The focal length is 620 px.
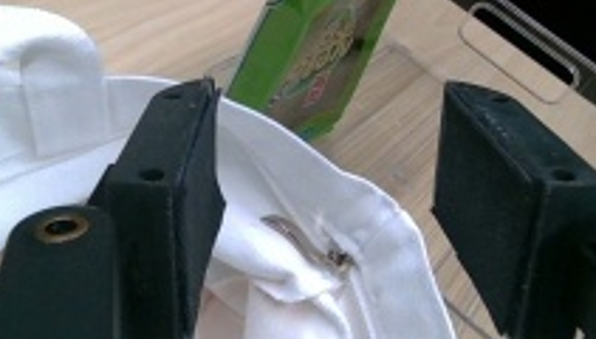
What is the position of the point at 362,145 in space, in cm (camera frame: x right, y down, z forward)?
(4.0, -1.5, 38.0)

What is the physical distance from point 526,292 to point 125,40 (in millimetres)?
316

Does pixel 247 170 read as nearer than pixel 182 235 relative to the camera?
No

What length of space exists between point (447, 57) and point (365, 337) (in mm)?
339

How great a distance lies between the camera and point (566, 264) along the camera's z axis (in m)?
0.08

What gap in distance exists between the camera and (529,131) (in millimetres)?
94

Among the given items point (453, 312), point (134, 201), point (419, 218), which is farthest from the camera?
point (419, 218)

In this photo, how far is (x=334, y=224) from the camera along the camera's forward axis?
0.21 m

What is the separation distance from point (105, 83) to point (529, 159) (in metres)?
0.14

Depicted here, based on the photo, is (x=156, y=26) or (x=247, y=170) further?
(x=156, y=26)

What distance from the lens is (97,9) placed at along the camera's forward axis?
1.198ft

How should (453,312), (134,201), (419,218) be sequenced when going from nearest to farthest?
(134,201)
(453,312)
(419,218)

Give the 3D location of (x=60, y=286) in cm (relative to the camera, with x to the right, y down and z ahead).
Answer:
(-2.5, 1.2, 6.4)

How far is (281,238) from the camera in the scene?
21.2 centimetres

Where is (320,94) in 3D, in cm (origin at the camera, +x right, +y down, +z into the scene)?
(1.1, -3.8, 30.9)

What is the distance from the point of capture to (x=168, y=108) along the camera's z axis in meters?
0.10

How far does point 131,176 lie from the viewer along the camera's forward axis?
0.08 meters

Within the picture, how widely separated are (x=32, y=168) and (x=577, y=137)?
0.40 meters

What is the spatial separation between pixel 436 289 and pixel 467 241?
0.09m

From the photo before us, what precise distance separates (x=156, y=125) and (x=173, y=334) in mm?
31

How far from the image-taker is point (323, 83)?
0.30 metres

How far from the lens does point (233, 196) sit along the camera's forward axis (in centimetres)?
22.0

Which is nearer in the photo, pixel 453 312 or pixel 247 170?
pixel 247 170
